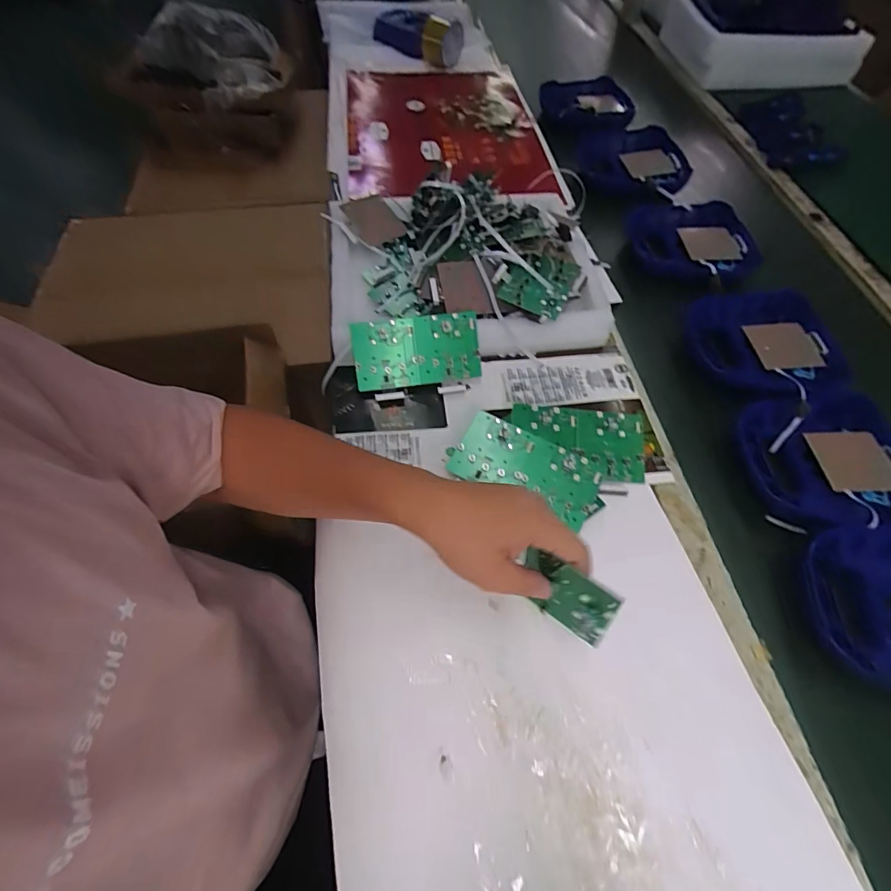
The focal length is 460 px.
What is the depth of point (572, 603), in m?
0.367
